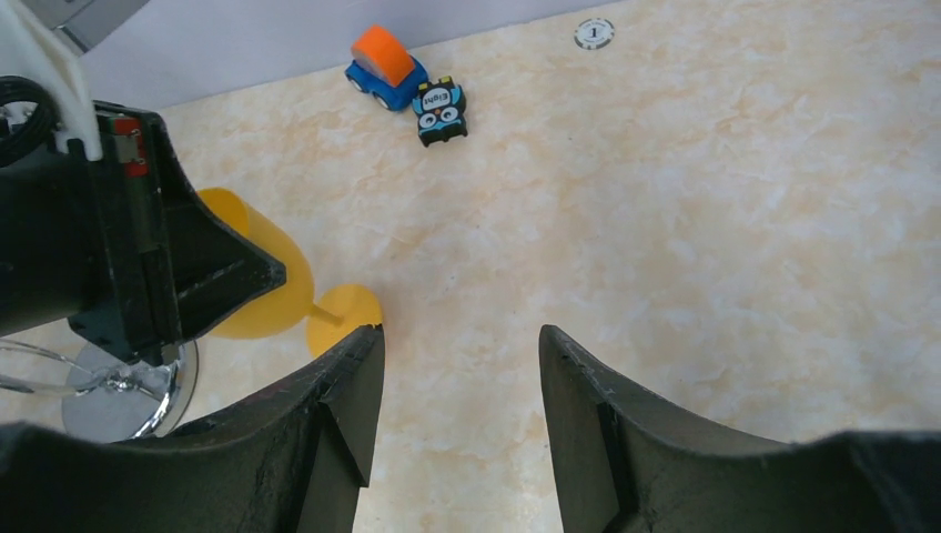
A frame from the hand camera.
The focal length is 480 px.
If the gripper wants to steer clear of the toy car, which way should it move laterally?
Right

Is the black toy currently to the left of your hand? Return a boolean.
True

